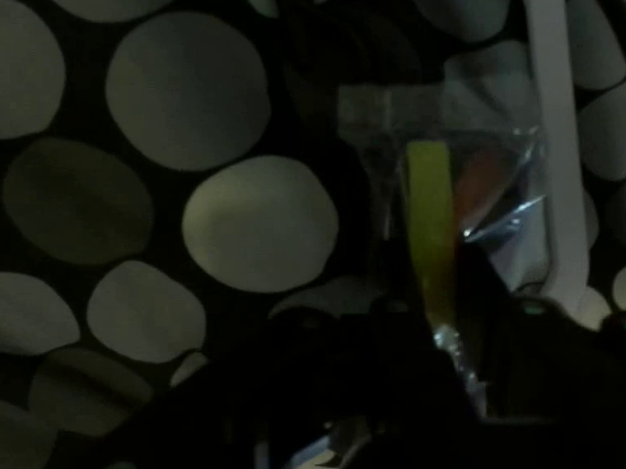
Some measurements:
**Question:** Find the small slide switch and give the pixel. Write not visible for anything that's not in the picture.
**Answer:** not visible

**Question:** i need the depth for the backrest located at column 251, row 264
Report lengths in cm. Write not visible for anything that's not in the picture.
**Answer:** not visible

**Question:** Point to a white bar. Write not visible for anything that's not in the picture.
**Answer:** column 556, row 124

**Question:** Compute the depth of the packet located at column 432, row 189 in camera coordinates. Report lengths in cm. Write not visible for anything that's not in the picture.
**Answer:** Its depth is about 16.1 cm.

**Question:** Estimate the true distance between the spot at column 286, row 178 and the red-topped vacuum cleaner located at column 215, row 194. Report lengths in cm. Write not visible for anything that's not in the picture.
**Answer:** not visible

